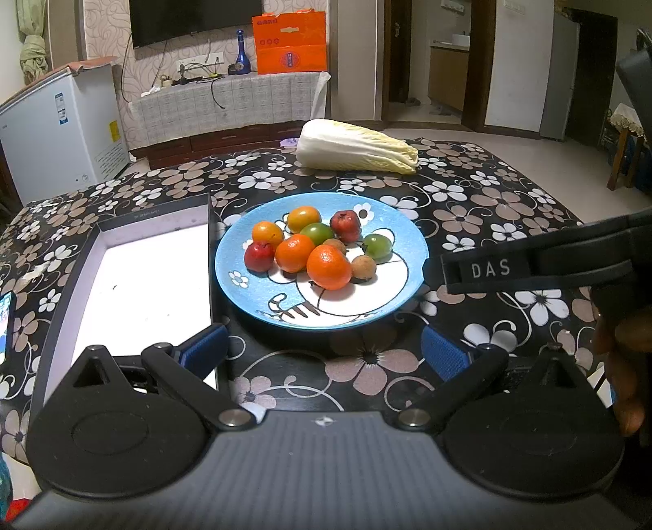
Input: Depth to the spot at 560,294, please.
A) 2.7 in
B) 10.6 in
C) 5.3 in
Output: B)
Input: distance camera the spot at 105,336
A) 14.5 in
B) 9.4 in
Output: B)
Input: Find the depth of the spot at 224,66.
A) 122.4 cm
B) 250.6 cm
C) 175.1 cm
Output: C)
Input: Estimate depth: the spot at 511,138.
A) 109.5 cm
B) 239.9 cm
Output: B)
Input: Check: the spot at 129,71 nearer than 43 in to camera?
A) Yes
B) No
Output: B)
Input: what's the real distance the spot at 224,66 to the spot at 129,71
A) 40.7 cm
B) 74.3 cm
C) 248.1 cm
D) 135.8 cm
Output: B)
